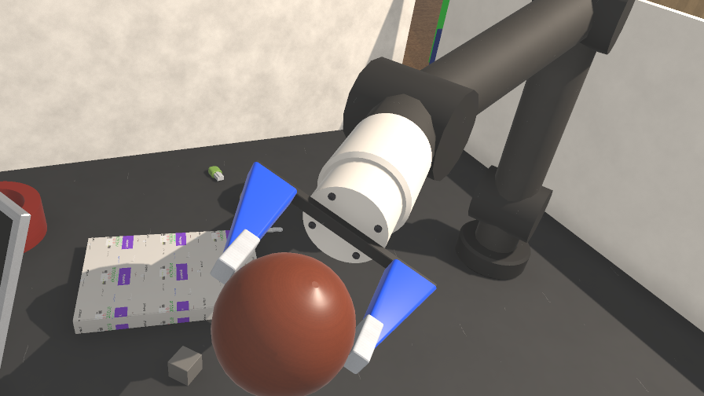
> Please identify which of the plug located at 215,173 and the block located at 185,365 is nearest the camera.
block
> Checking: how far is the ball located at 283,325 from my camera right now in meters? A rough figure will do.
0.22
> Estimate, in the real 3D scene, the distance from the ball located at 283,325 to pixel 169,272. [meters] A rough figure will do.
0.48
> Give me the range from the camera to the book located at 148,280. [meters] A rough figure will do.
0.63
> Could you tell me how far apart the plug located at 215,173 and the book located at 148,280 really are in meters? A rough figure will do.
0.28
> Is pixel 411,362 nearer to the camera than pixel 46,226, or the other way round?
pixel 411,362
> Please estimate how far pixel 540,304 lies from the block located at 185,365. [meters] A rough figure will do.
0.49
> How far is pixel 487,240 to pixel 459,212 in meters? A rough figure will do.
0.14
